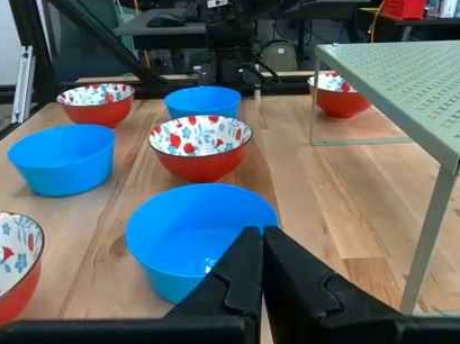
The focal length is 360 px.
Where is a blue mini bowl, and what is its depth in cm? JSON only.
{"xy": [198, 100], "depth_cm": 61.7}
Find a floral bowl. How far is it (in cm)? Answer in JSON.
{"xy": [99, 110], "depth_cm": 54.4}
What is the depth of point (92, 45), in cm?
79.8
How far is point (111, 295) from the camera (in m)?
0.289
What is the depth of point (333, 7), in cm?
58.4
